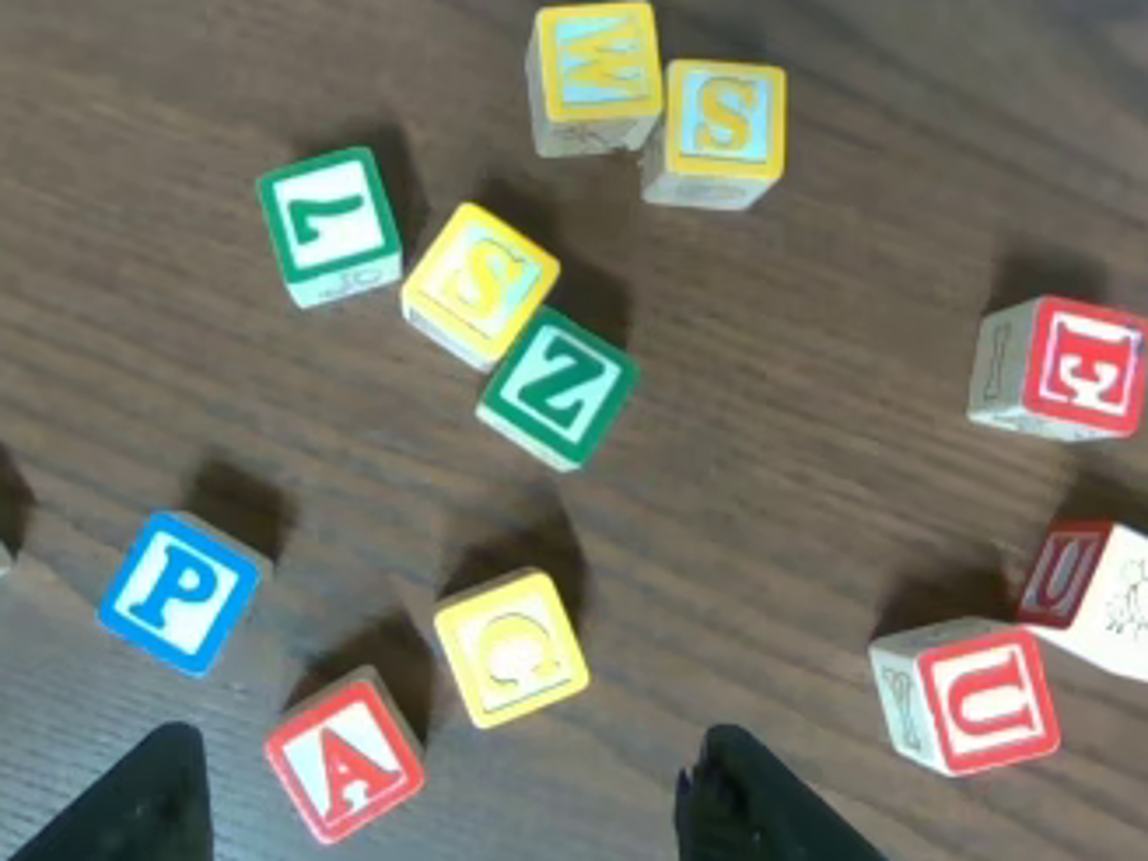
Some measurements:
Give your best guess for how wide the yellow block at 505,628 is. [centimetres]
2.9
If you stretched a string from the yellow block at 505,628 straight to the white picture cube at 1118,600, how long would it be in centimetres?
15.0
